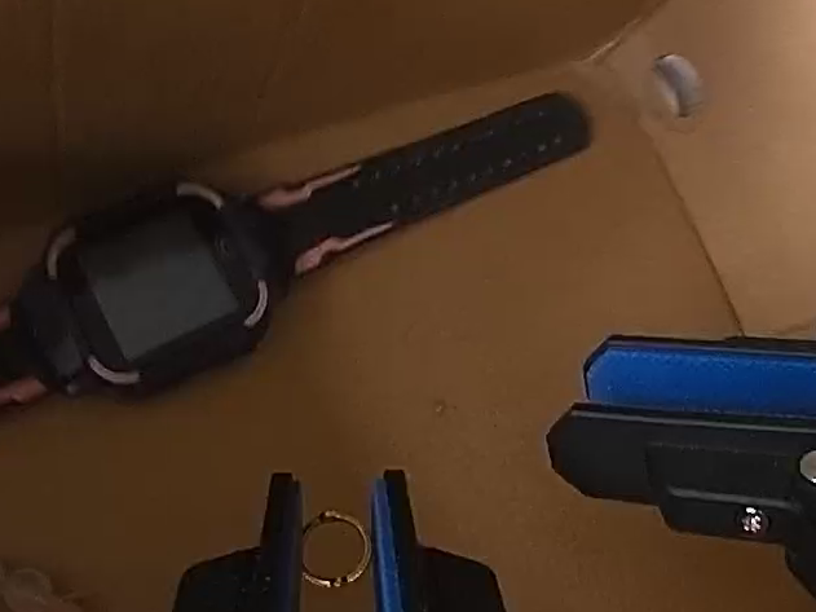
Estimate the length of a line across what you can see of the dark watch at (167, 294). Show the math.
Actual size ≈ 4.0 cm
Edges: (131, 199), (197, 372)
Size in the image = √((197 − 131)² + (372 − 199)²) = 185 px
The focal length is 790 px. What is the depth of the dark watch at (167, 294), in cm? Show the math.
Depth = focal length × actual size / size in the image = 790 × 4.0 / 185 = 17.1 cm
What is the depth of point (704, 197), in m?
0.224
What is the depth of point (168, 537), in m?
0.163
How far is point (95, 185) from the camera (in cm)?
16.4
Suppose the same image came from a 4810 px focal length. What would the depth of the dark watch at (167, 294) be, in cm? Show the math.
Depth = focal length × actual size / size in the image = 4810 × 4.0 / 185 = 104.0 cm
